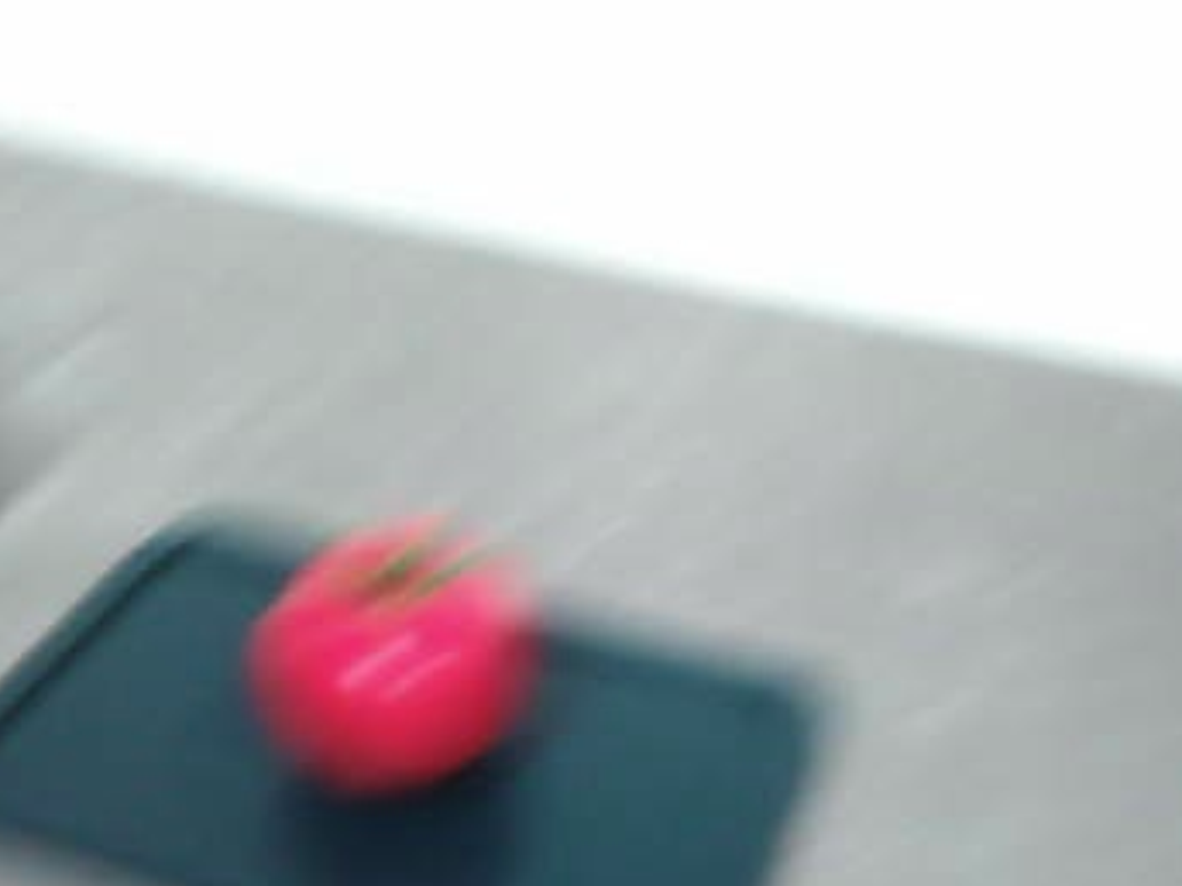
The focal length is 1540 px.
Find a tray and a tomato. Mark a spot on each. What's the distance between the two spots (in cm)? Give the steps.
Tray: at (627, 798), depth ≈ 49.7 cm
Tomato: at (386, 661), depth ≈ 45.4 cm
Gap in the image plane ≈ 8.3 cm
Depth gap = 49.7 - 45.4 = 4.3 cm
Total distance = √(gap in the image plane² + depth gap²) = √(8.3² + 4.3²) = 9.3 cm
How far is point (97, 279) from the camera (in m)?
0.72
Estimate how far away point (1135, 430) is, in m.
0.68
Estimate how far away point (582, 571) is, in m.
0.59
